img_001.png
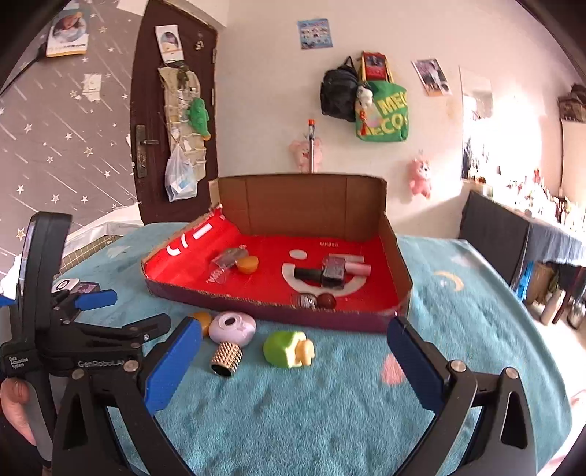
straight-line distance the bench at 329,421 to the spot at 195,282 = 28.2 centimeters
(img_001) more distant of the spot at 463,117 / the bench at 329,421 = The spot at 463,117
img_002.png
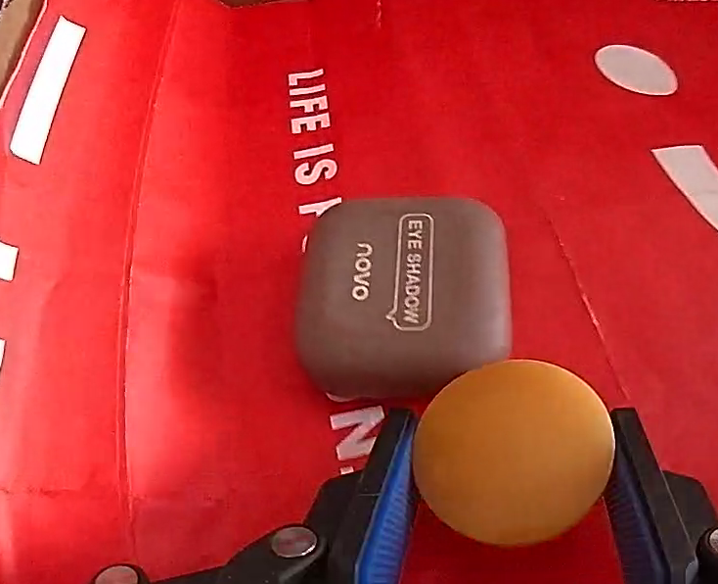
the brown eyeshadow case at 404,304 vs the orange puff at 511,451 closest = The orange puff
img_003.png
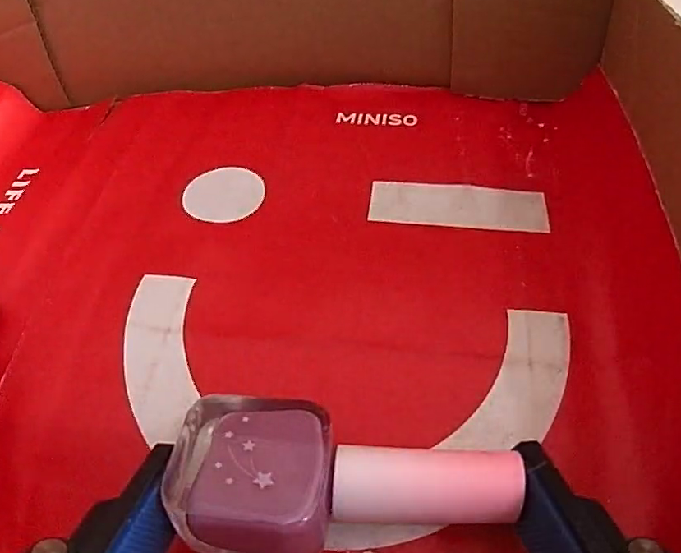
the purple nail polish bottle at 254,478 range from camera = 9.5 centimeters
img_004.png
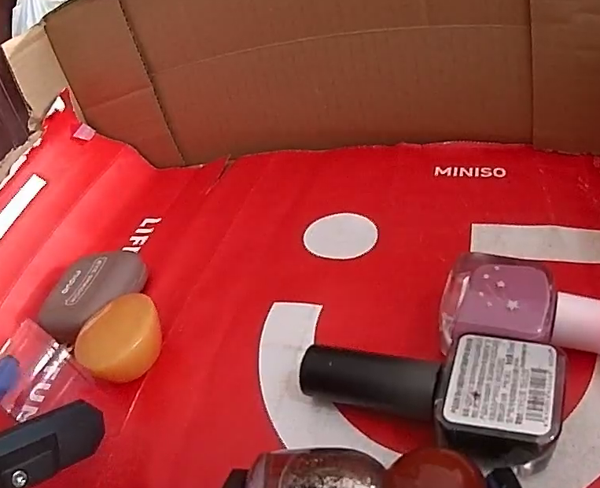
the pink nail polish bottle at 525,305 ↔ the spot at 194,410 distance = 11.4 centimeters
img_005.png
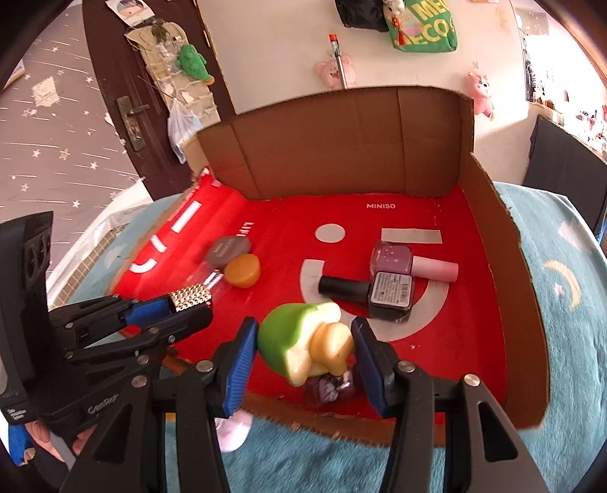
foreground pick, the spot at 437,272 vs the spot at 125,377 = The spot at 125,377
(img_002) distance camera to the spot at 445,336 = 12.6 centimeters
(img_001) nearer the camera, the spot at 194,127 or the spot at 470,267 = The spot at 470,267
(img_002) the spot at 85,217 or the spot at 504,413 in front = The spot at 504,413
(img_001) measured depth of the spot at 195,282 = 33.6 centimeters
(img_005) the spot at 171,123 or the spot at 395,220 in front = The spot at 395,220
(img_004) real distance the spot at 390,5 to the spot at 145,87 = 15.4 centimeters
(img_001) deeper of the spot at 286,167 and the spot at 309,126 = The spot at 286,167
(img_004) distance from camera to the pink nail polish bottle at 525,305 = 13.3 centimeters
